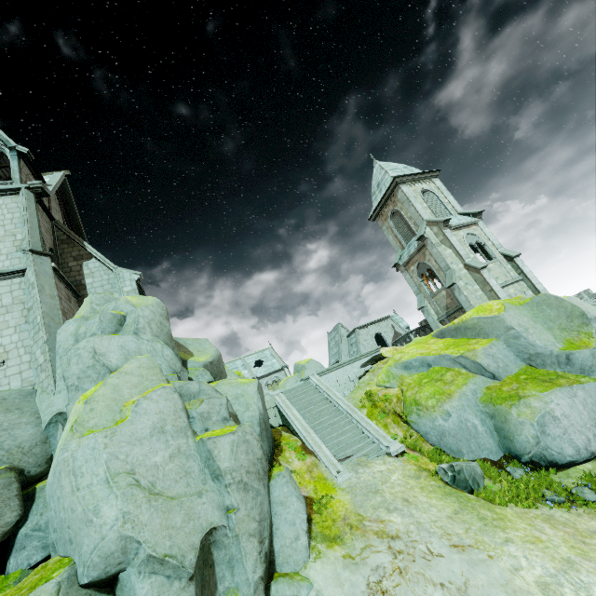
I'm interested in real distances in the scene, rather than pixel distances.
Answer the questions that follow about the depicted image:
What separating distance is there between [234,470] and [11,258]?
14696mm

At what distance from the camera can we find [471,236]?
2530cm

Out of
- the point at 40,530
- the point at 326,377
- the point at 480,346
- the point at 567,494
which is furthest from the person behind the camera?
the point at 326,377

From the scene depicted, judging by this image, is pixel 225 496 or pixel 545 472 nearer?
pixel 225 496

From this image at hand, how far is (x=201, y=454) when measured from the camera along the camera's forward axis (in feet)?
25.9

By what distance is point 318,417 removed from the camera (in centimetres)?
1519

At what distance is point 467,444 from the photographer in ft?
42.0

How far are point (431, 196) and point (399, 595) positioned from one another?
28283mm

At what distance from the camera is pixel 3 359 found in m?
11.9

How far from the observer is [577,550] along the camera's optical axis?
7.80 m

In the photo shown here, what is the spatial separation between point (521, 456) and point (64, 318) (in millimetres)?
20594

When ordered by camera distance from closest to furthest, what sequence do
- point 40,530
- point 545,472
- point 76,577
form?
point 76,577 → point 40,530 → point 545,472

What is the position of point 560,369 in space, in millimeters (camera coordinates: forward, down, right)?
(14008, 3349, 12322)

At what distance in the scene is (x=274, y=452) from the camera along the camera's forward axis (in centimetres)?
1284

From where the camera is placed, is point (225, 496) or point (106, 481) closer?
point (106, 481)

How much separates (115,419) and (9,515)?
14.9ft

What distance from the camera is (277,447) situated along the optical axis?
12930mm

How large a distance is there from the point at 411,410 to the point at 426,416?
899 millimetres

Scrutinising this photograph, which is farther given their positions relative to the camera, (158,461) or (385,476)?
(385,476)

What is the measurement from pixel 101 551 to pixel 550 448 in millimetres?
14510

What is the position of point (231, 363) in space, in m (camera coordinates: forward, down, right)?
(58.16, 12.81, -12.99)

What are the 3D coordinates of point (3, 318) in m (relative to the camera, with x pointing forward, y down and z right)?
(12.73, 0.86, -12.59)

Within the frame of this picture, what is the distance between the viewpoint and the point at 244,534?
287 inches
